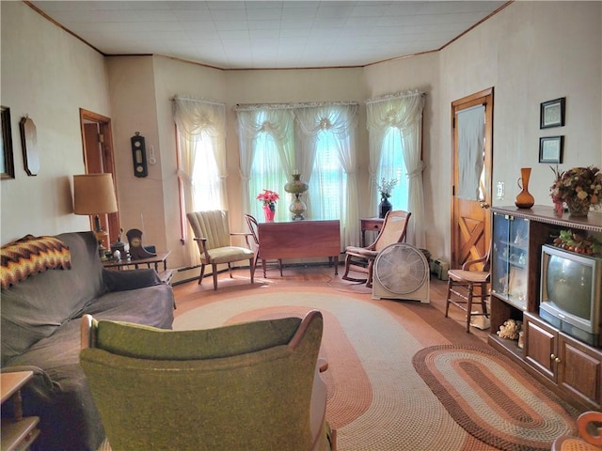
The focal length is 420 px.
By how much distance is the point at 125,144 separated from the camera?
4.76 metres

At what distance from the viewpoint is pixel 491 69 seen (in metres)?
3.81

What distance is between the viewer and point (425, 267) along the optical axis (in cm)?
400

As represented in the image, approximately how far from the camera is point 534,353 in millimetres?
2572

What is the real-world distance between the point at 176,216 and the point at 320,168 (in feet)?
6.51

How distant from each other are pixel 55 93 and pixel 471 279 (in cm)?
370

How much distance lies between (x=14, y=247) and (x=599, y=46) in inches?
145

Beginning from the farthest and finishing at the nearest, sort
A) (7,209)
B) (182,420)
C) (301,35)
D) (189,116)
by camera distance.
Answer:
(189,116) → (301,35) → (7,209) → (182,420)

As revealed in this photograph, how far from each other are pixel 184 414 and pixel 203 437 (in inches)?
3.7

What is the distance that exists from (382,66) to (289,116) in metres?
1.36

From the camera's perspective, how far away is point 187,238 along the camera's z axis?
17.0ft

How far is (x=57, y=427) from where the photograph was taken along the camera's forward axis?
182cm

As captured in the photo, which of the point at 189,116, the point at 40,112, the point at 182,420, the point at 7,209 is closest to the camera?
the point at 182,420

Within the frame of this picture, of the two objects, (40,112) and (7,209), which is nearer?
(7,209)

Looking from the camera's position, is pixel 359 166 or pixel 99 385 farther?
pixel 359 166

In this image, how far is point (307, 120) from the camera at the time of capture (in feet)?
18.2

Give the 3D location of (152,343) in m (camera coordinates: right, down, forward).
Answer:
(-0.42, 0.34, 1.19)

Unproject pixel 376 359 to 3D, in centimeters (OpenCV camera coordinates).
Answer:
(53, 94, 293)

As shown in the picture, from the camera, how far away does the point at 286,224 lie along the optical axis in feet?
16.8

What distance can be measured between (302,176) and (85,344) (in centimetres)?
456

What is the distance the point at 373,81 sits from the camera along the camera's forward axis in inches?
216

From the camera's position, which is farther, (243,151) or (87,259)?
(243,151)

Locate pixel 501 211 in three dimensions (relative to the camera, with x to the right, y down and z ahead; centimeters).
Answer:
(139, -9, 289)
